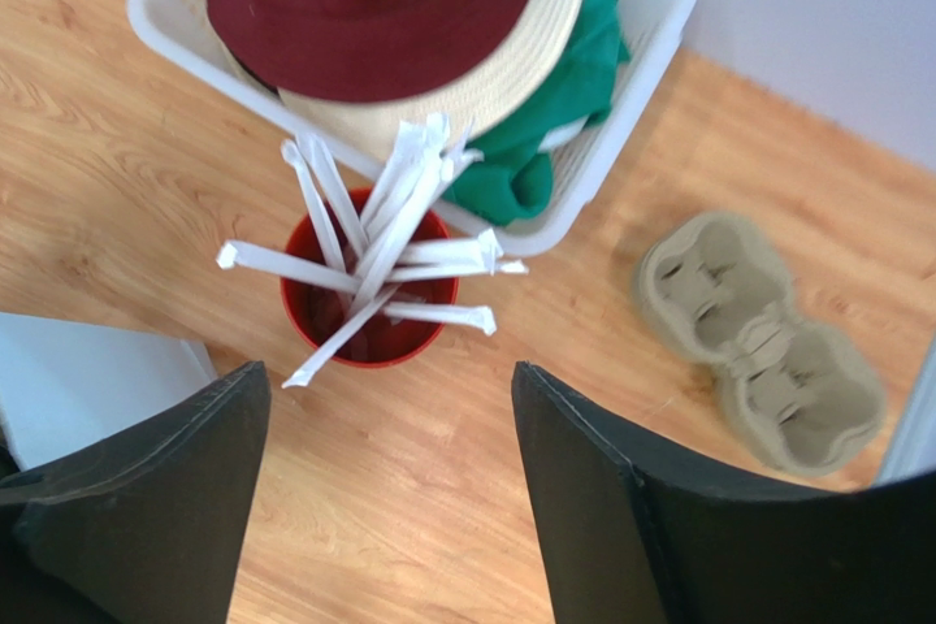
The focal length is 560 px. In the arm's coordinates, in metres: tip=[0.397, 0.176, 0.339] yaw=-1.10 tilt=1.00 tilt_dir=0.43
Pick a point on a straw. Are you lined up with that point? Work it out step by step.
Straw: pixel (298, 380)
Spot straight below the gripper: (373, 376)
Offset right in the image ~ -0.041 m
Offset up in the image ~ -0.003 m
Image right, in the arm's axes = (cos(yaw), sin(yaw)) = (cos(-1.10), sin(-1.10)) = (0.454, -0.891)
Image up, in the arm's axes = (-sin(yaw), cos(yaw)) = (0.891, 0.454)
Move = offset right * image right + offset up * image up = -0.041 * (0.454, -0.891) + (-0.003) * (0.891, 0.454) = (-0.021, 0.035) m
Target = tip + move = (0.397, 0.176) + (-0.021, 0.035) = (0.376, 0.211) m
Distance to move = sqrt((-0.021)**2 + 0.035**2) = 0.041 m
Lined up (within 0.02 m)? 0.041 >= 0.02, so no
